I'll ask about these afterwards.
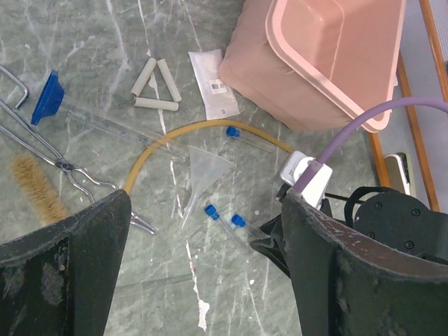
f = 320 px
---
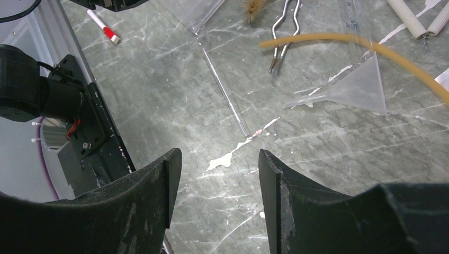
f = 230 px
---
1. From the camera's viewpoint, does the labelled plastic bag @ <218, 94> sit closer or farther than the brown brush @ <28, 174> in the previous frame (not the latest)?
Farther.
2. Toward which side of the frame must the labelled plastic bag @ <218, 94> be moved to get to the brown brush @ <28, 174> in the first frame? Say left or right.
Left.
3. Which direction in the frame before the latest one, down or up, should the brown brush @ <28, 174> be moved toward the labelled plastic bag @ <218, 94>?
Up.
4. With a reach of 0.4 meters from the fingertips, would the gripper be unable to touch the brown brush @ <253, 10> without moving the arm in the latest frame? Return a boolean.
False
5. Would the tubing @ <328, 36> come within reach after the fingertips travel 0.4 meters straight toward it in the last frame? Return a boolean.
True
